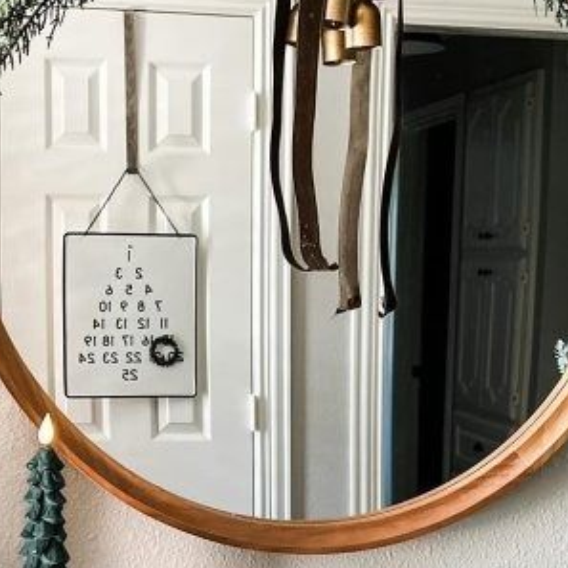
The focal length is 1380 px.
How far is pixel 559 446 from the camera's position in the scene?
55.9 inches

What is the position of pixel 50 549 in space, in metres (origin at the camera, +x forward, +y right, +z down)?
(1.18, -0.20, 0.23)

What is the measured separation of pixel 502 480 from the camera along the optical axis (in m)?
1.41

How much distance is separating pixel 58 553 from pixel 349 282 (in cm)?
39

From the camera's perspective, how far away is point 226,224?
1333 millimetres

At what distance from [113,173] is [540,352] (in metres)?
0.48

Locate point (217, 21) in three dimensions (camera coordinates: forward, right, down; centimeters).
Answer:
(133, -6, -25)

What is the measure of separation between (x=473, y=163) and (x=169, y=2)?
1.11ft

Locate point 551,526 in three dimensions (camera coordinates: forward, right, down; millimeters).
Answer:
(1467, 288, 261)

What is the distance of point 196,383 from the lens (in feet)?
4.36

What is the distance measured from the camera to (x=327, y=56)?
4.38 ft

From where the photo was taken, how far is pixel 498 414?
1.42 meters

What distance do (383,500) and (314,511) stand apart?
0.24ft

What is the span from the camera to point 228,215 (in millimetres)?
1332

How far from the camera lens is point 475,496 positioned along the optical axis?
1.41 metres

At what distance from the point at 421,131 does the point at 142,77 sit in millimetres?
279

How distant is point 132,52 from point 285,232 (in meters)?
0.22

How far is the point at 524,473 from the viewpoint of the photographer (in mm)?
1413
